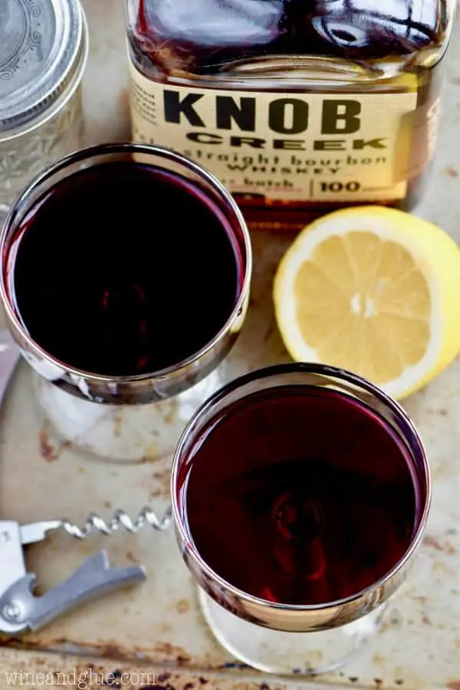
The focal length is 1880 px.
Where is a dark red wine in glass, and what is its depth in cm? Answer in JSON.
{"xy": [299, 495], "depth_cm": 60.0}
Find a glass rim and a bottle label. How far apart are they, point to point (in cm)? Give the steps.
Glass rim: pixel (290, 371), depth ≈ 57.0 cm
Bottle label: pixel (284, 139), depth ≈ 61.7 cm
Difference across the image ≈ 7.5 cm
Depth difference = 61.7 - 57.0 = 4.7 cm
Total distance = √(difference across the image² + depth difference²) = √(7.5² + 4.7²) = 8.9 cm
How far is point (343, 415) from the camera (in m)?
0.59
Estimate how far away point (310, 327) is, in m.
0.63
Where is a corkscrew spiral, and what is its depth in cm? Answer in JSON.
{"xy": [118, 523], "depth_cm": 62.7}
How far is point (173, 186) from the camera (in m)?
0.61
